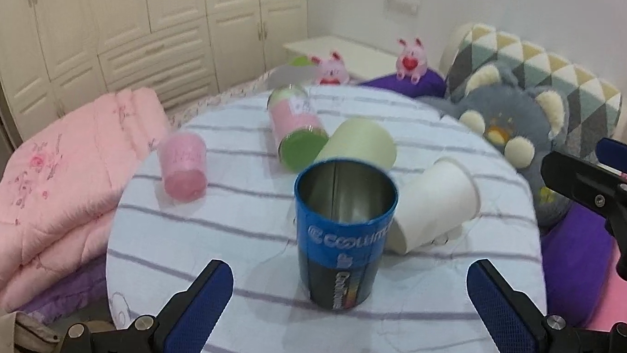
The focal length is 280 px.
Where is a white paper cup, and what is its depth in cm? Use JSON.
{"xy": [442, 198], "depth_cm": 24.2}
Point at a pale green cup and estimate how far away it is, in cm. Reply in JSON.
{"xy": [360, 138], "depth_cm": 28.6}
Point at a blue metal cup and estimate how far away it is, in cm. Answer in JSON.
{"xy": [345, 200], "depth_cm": 21.9}
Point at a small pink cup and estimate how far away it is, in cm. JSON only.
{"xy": [182, 153], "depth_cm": 28.6}
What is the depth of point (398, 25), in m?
1.358
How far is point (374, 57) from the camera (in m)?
1.449
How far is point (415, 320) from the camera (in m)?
0.208
